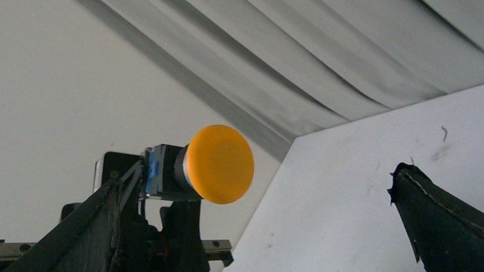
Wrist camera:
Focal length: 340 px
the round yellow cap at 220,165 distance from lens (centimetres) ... 14.3
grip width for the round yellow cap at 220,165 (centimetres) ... 3.2
